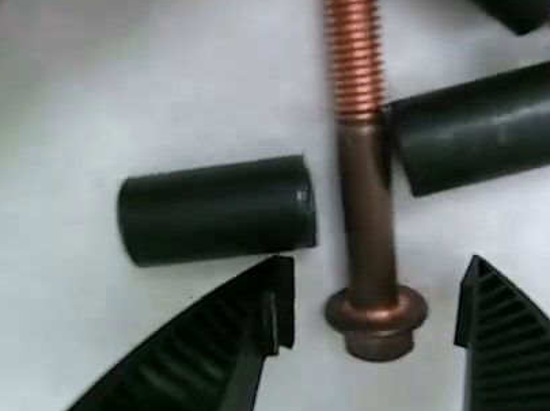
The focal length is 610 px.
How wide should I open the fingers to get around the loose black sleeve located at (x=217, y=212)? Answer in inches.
0.7
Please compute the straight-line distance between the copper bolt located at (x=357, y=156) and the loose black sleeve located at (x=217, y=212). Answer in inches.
1.1
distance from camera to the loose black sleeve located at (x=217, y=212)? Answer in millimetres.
115
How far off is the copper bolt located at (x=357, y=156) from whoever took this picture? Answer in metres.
0.116
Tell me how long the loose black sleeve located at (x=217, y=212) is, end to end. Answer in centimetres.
3.8
